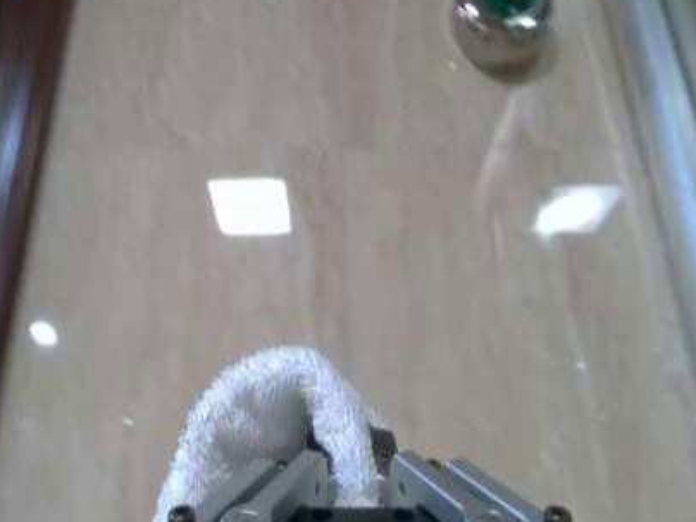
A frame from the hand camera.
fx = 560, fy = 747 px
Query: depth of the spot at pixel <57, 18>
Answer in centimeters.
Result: 51.6 centimeters
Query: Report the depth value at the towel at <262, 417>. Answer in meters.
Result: 0.186 meters
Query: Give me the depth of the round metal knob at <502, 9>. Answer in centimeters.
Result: 52.8 centimeters
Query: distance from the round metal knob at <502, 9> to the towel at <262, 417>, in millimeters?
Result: 439 millimeters
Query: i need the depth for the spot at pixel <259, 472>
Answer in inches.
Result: 6.2 inches
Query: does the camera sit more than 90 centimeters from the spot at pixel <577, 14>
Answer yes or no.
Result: No
